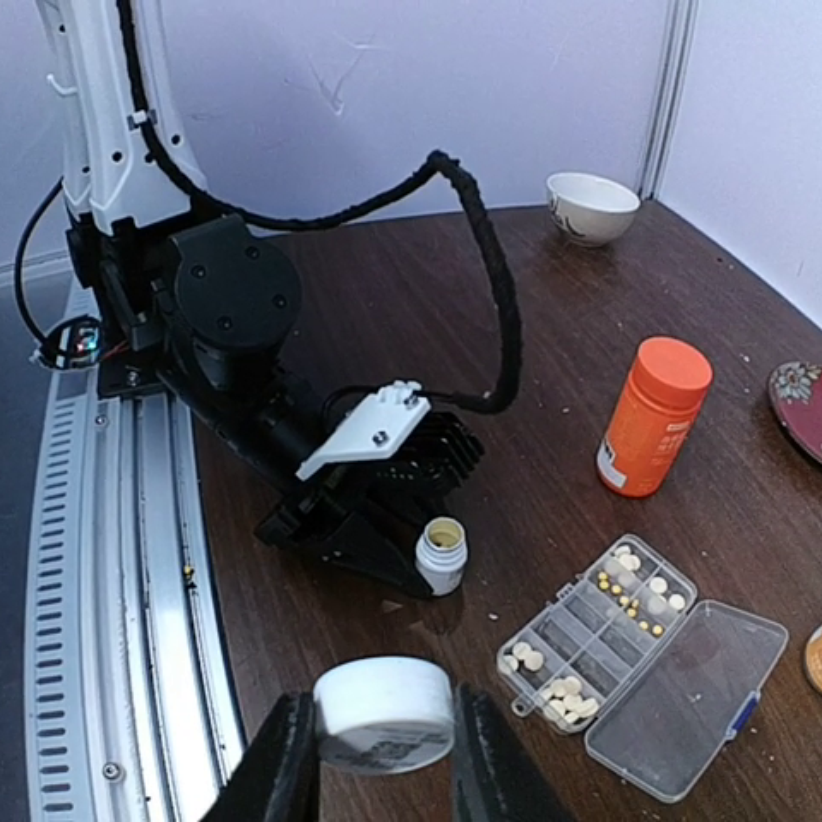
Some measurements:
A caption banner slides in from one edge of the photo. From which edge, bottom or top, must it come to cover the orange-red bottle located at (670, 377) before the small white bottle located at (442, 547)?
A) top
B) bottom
A
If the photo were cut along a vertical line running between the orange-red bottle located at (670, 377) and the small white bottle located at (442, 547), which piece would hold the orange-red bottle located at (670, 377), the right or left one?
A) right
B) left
A
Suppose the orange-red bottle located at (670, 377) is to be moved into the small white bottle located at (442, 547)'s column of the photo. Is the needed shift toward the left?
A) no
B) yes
B
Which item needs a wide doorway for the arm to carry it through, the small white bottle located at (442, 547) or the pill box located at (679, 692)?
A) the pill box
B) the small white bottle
A
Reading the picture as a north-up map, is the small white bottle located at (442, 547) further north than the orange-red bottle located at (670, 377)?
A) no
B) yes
A
